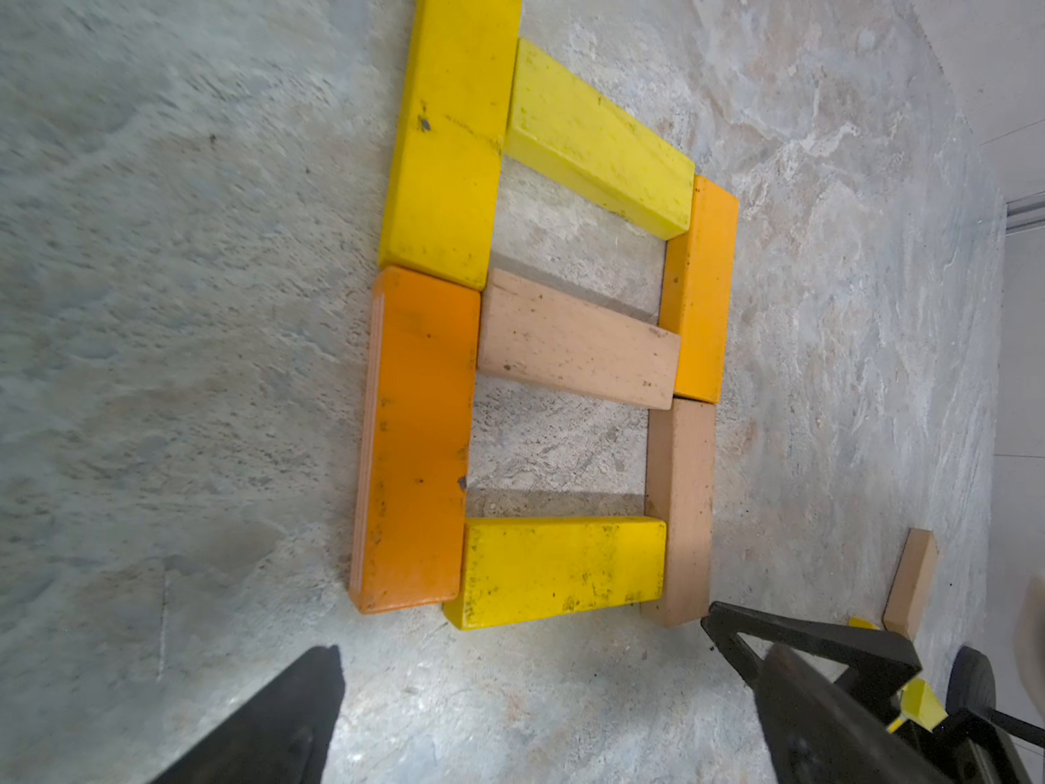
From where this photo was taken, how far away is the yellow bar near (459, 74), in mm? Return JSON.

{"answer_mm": 129}

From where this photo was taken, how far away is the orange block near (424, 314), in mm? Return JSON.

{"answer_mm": 123}

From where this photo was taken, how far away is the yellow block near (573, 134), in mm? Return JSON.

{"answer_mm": 151}

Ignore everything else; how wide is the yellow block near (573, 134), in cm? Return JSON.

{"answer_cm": 3.4}

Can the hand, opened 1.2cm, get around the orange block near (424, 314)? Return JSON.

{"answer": false}

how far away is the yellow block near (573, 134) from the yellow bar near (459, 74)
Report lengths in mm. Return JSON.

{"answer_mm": 41}

